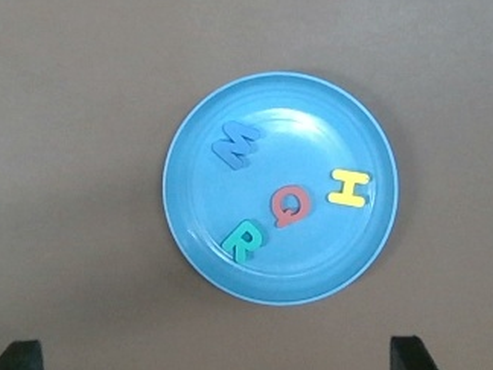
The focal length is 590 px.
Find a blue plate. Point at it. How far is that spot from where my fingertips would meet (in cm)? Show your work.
Where the fingertips would meet: pixel (218, 346), depth ~ 16.4 cm
Blue plate: pixel (279, 174), depth ~ 51.3 cm
Forward = object depth - fingertip depth = 51.3 - 16.4 = 34.9 cm
Right of the fingertips ~ 3.0 cm
Down from the fingertips ~ -2.3 cm
Straight-line distance = sqrt(forward**2 + right**2 + down**2) = sqrt(34.9**2 + 3.0**2 + (-2.3)**2) = 35.1 cm
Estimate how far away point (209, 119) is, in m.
0.507
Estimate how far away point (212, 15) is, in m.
0.514
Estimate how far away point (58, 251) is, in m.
0.538
